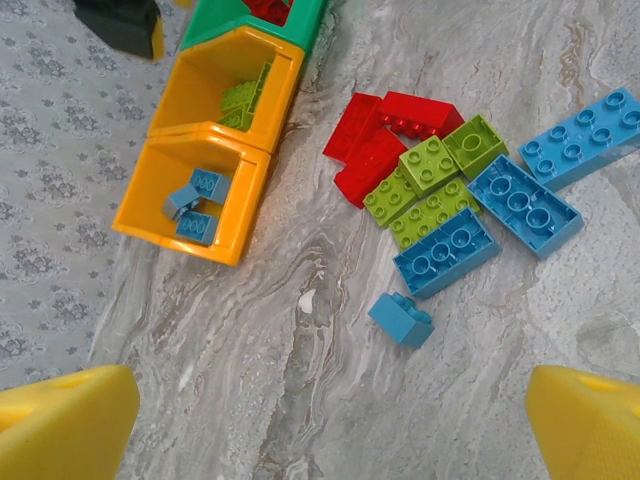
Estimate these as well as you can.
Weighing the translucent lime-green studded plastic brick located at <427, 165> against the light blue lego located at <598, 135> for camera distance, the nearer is the light blue lego.
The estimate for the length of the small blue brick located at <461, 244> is six centimetres.
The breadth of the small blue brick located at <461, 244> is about four centimetres.
